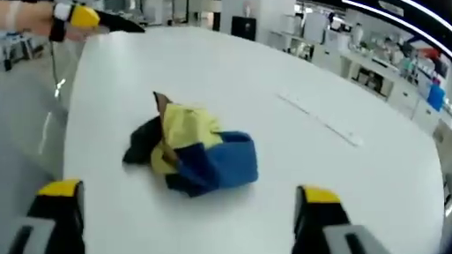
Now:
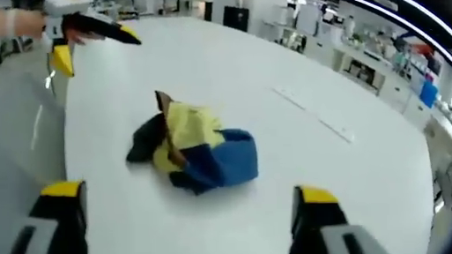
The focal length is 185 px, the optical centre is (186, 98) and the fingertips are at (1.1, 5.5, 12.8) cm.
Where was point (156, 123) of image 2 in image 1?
[154, 124]
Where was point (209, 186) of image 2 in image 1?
[204, 188]
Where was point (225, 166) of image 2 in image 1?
[220, 167]
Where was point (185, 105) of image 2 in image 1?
[184, 107]
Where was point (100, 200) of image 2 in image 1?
[96, 201]
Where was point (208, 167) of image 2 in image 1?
[202, 167]
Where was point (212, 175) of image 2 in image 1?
[207, 176]
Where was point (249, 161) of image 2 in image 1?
[248, 163]
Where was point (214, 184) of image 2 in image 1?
[209, 186]
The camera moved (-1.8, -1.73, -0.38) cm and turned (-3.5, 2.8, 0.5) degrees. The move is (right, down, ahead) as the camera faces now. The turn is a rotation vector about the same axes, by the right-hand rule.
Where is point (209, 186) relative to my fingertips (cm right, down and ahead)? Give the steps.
In image 1: (204, 188)
Lens distortion: small
With the camera's turn undone = (204, 188) rotated by (3.5, -2.8, -0.5) degrees = (195, 174)
Shift in x = 195 - 209 = -14 px
Pixels from centre = 195 - 186 = 9 px
Depth = (focal length * move right - pixels from centre * move ahead) / shift = (185 * (-1.8) - 9 * (-0.38)) / (-14) = (-333 - (-3.42)) / (-14) = -329.58 / (-14) = 23.5 cm
Right of the camera ≈ 3.1 cm
Down from the camera ≈ 12.1 cm
From the fingertips = (right, down, depth) - fingertips = (3.1, 12.1, 23.5) - (1.1, 5.5, 12.8) = (2.0, 6.6, 10.7) cm
Would the fingertips close on that exact spot? no
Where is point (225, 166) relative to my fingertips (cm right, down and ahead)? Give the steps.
In image 1: (220, 167)
Lens distortion: small
With the camera's turn undone = (220, 167) rotated by (3.5, -2.8, -0.5) degrees = (211, 154)
Shift in x = 211 - 225 = -14 px
Pixels from centre = 211 - 186 = 25 px
Depth = (focal length * move right - pixels from centre * move ahead) / shift = (185 * (-1.8) - 25 * (-0.38)) / (-14) = (-333 - (-9.5)) / (-14) = -323.5 / (-14) = 23.1 cm
Right of the camera ≈ 5.1 cm
Down from the camera ≈ 9.0 cm
From the fingertips = (right, down, depth) - fingertips = (5.1, 9.0, 23.1) - (1.1, 5.5, 12.8) = (4.0, 3.5, 10.3) cm
Would the fingertips close on that exact spot? no
